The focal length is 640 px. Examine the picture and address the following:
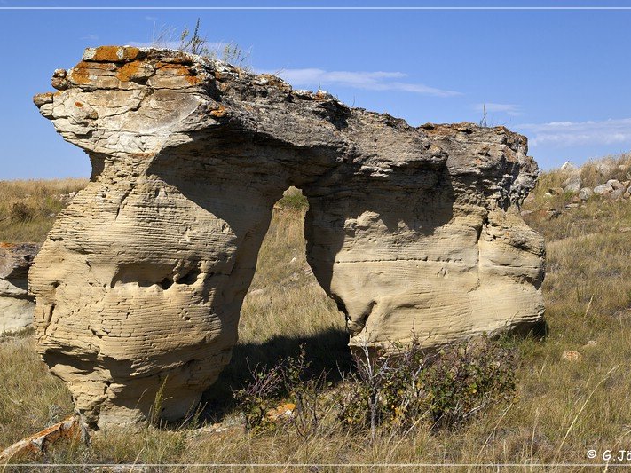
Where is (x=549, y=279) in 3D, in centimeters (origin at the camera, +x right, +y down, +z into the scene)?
(394, 73, 1086)

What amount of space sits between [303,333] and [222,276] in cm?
370

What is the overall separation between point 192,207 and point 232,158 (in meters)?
0.57

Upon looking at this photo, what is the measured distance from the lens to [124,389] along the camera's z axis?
5.67 meters

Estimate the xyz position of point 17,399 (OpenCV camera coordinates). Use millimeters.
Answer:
(-3278, 1795, 7049)

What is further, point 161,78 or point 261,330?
point 261,330

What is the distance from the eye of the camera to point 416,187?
6.95 meters

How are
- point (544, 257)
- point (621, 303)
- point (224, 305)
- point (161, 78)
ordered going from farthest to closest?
point (621, 303)
point (544, 257)
point (224, 305)
point (161, 78)

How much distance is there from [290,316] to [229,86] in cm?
566

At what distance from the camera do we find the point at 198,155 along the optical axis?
5.55 metres

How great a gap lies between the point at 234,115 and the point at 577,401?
4.02 metres

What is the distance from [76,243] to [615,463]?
461 cm

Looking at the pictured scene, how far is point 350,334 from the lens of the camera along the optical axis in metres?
7.14

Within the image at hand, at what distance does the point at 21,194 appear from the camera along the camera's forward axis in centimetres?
2389

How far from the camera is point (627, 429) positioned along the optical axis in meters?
5.51

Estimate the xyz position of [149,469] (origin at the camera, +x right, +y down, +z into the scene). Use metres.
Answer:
(-1.26, 1.77, 4.89)

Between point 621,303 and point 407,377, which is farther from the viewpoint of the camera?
point 621,303

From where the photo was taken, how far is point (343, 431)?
18.1ft

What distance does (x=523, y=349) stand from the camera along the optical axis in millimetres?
7463

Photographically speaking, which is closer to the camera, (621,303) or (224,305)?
(224,305)

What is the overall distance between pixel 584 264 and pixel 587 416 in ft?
20.6

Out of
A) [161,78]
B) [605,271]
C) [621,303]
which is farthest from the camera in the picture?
[605,271]

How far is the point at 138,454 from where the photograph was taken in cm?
498
